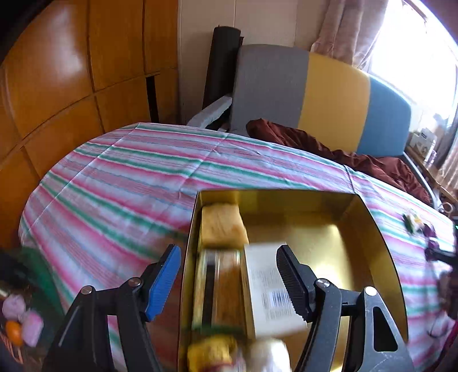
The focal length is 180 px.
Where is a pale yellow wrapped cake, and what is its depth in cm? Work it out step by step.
Pixel: (223, 226)
Opposite edges: (200, 227), (244, 225)
Size in pixels = √((244 − 200)² + (227 − 225)²) = 44 px
Physical size ≈ 5.5 cm
Depth = focal length × physical size / size in pixels = 180 × 5.5 / 44 = 22.5 cm
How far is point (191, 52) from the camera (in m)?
0.882
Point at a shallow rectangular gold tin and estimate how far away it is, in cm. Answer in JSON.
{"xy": [369, 229], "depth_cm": 20.9}
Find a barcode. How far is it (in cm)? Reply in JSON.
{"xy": [273, 294], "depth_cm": 14.0}
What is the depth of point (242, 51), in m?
0.687
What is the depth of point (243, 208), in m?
0.266
